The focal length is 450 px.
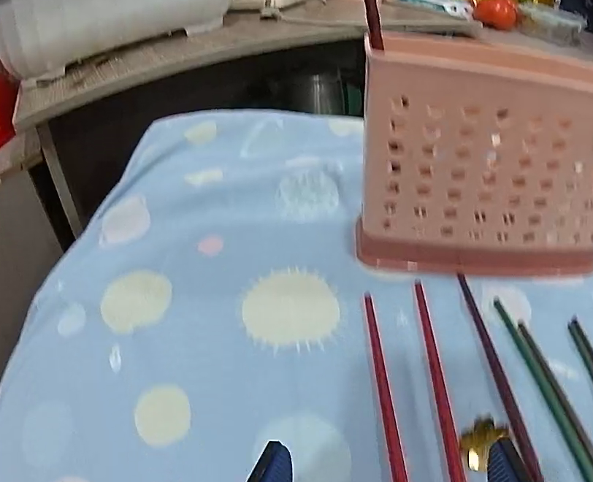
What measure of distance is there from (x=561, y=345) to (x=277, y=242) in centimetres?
20.7

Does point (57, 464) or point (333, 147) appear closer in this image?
point (57, 464)

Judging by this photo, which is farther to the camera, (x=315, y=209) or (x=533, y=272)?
(x=315, y=209)

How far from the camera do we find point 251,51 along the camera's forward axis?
0.60m

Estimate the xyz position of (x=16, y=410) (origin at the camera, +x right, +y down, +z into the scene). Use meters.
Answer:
(-0.183, 0.092, 0.231)

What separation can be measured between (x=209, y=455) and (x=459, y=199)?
204 mm

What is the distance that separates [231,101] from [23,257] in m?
0.53

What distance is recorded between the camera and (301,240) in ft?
1.08

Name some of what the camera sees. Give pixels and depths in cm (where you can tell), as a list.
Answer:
- purple chopstick [496, 368]: 22.7 cm
- pink perforated utensil holder [489, 178]: 25.2 cm
- gold spoon [478, 445]

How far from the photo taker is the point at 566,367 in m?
0.23

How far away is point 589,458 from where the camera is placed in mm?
176

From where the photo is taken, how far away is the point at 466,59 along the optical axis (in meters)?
0.26

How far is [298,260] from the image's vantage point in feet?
1.02

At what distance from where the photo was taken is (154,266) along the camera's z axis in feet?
1.04

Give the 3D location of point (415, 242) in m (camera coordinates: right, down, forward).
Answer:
(0.077, 0.000, 0.288)

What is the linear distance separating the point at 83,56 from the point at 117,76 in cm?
13.0

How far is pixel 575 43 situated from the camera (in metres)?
0.87

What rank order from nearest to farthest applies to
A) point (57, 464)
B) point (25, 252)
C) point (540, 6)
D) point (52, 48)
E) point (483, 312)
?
1. point (57, 464)
2. point (483, 312)
3. point (52, 48)
4. point (25, 252)
5. point (540, 6)
